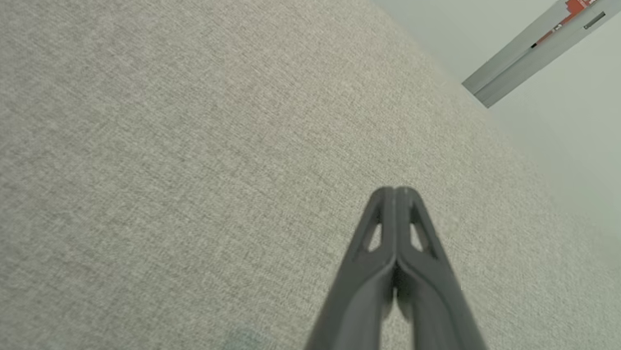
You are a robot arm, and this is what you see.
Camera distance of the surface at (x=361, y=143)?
Roughly 0.244 metres.
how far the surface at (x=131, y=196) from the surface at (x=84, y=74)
That's roughly 0.057 metres.
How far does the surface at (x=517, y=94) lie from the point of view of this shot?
Depth: 0.687 metres.
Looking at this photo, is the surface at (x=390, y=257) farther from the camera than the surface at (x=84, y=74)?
No.
